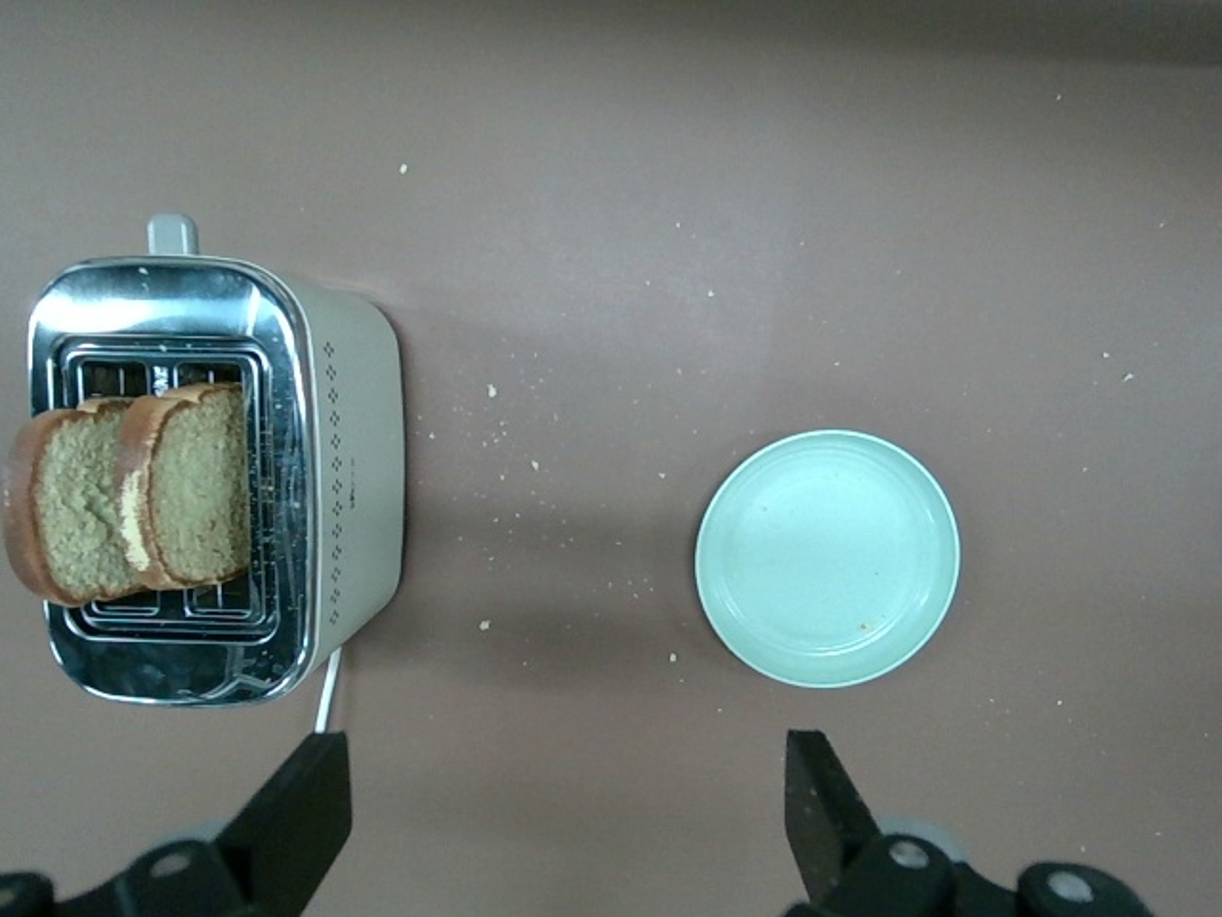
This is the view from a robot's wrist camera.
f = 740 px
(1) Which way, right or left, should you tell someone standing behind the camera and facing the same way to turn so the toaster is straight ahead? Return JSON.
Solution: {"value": "left"}
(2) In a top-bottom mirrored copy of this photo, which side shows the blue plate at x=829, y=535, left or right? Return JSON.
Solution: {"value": "right"}
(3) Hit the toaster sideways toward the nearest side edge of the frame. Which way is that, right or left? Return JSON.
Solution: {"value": "left"}
